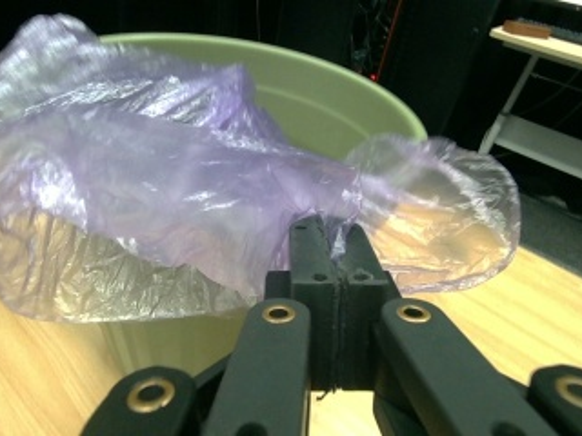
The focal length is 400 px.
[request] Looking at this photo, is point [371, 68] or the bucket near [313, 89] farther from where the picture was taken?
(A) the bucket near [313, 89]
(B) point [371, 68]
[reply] B
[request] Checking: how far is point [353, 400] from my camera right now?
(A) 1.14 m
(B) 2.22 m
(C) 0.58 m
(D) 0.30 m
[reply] D
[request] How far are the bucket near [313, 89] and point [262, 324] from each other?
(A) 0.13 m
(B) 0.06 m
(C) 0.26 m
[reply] C
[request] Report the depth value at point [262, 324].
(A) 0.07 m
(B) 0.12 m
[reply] A
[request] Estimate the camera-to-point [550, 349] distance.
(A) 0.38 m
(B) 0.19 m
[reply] A
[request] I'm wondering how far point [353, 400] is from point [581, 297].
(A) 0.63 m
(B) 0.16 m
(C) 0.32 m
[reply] C
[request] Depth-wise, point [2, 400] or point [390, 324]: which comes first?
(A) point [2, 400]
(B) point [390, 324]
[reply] B
